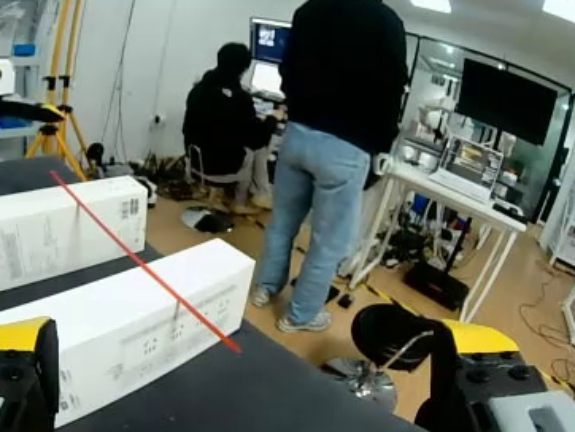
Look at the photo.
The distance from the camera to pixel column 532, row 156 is 433 centimeters.
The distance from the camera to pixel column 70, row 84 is 182 centimeters.
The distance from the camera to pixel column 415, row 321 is 83 centimeters.
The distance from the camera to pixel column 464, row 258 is 279 centimeters.
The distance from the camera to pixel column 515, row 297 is 224 centimeters.
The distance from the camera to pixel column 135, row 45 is 228 centimeters.
